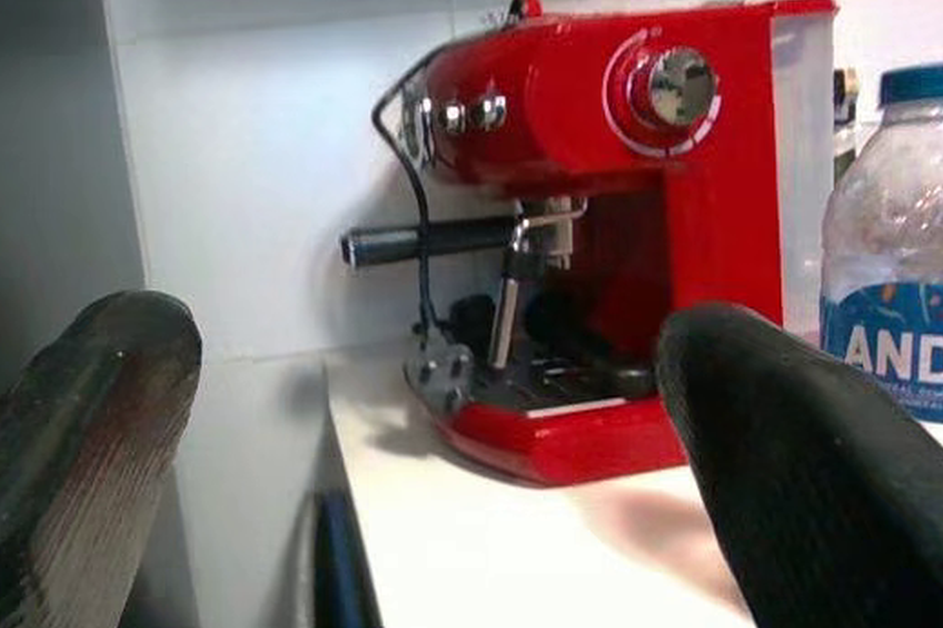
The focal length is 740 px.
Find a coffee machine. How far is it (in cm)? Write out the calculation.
Position in the image: (653, 144)
Opposite edges: (586, 480), (589, 15)
Apparent size = √((589 − 586)² + (480 − 15)²) = 465 px
Physical size ≈ 26.8 cm
Distance = focal length × physical size ÷ apparent size = 740 × 26.8 ÷ 465 = 42.6 cm
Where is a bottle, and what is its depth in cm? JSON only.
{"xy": [887, 213], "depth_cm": 23.7}
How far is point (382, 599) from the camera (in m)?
0.34
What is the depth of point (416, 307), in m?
0.65
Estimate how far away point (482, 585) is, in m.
0.35
